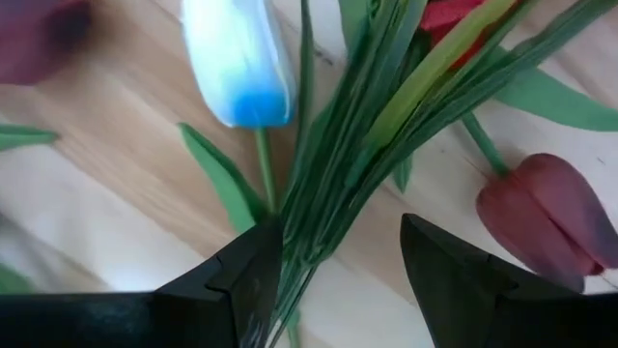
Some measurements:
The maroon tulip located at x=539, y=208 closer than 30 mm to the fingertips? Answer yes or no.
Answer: No
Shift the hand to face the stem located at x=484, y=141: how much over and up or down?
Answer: Right by 56 mm; up by 24 mm
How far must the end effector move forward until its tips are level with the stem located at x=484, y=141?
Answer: 24 mm
